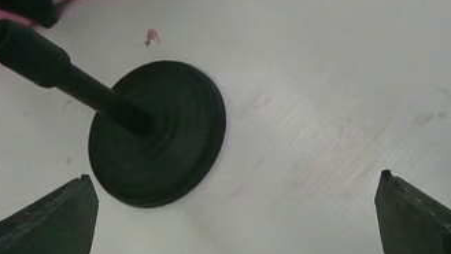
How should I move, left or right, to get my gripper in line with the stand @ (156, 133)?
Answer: Left
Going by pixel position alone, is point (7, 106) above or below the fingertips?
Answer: Above
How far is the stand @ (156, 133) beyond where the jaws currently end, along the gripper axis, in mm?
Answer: 155 mm
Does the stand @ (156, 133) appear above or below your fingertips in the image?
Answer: Above
